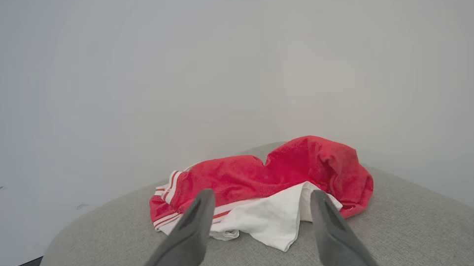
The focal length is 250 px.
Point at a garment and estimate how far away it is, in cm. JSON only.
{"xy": [340, 176], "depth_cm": 27.2}
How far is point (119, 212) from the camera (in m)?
0.363
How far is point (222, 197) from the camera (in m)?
0.294
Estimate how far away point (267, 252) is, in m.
0.259
